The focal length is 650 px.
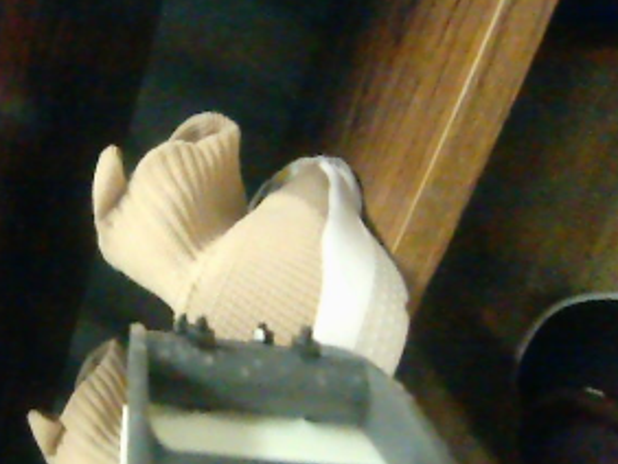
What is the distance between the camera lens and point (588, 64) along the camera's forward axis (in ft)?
1.17

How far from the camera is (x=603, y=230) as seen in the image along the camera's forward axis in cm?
29.8

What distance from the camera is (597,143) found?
322 millimetres

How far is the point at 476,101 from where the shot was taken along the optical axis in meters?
0.14

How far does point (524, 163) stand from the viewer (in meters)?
0.37

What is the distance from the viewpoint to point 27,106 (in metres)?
0.18
